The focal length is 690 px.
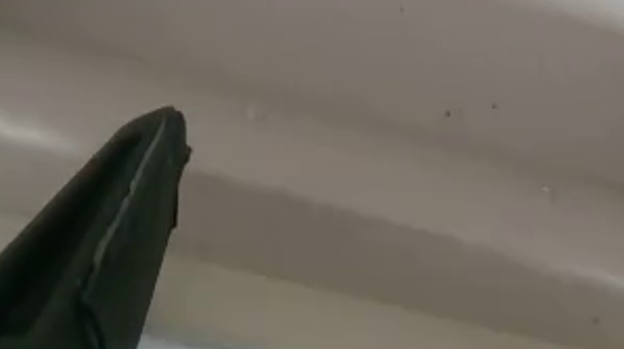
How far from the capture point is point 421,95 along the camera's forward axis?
0.274 m

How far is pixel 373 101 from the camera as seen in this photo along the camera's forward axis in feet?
0.907

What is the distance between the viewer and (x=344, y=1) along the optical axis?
10.50 inches

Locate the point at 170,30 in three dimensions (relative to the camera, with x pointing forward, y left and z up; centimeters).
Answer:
(27.8, 5.5, 5.7)

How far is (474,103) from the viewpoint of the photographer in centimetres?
27.3

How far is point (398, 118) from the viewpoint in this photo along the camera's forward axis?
0.277 meters

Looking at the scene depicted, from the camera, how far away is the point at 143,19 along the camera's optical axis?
278mm

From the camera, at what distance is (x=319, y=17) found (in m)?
0.270

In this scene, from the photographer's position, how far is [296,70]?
277 mm

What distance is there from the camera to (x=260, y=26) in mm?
273

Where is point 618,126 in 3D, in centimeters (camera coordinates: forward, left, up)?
(26.9, -12.6, 2.0)

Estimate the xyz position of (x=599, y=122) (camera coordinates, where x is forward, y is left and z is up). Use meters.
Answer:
(0.269, -0.118, 0.021)
